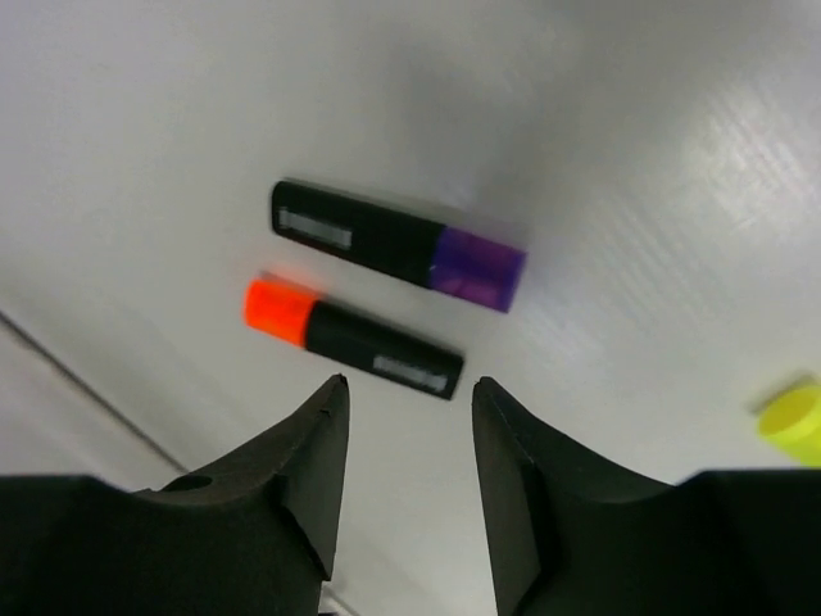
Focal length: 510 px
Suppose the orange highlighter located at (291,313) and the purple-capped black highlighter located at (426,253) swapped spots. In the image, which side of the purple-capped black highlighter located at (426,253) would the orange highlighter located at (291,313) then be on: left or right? right
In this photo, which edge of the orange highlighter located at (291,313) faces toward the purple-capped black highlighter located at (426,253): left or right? right
